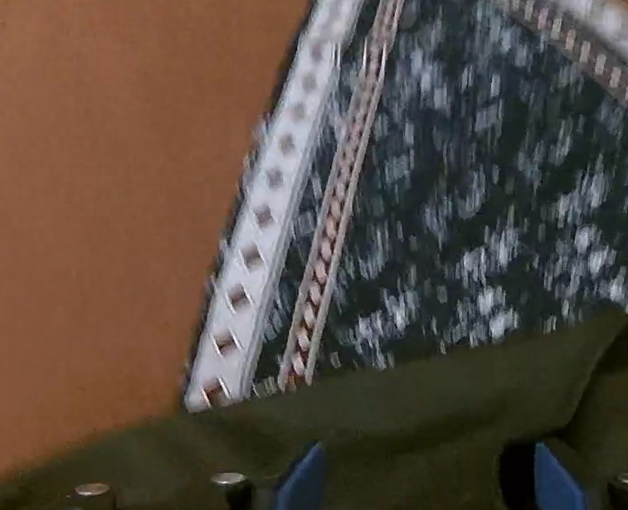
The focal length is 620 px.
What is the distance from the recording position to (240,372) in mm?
246

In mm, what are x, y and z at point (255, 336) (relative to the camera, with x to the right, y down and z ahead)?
(-25, 33, 253)

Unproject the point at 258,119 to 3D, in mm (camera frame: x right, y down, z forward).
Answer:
(-30, -71, 317)

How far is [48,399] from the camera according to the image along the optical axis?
0.271 m

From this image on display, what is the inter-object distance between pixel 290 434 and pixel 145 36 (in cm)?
31.5

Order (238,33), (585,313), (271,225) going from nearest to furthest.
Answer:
1. (585,313)
2. (271,225)
3. (238,33)

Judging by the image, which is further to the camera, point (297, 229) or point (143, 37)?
point (143, 37)

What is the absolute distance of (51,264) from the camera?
0.313 m

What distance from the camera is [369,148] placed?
0.285 meters

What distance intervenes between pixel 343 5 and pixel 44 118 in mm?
209

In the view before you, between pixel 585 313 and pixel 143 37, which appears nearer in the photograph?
pixel 585 313

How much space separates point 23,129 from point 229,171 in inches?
7.35

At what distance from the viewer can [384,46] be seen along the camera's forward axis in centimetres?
31.9

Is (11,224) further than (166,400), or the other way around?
(11,224)

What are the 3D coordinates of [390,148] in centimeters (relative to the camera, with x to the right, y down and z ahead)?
(3.4, -5.0, 28.2)

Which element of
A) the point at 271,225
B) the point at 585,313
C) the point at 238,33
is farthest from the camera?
the point at 238,33

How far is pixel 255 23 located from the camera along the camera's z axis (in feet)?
1.191

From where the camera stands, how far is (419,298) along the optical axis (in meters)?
0.240

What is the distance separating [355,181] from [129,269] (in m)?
0.117

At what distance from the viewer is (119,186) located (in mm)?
325

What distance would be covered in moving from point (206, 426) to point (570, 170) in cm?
18.2

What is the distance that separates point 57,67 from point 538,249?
14.15 inches

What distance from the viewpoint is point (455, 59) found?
30.0cm
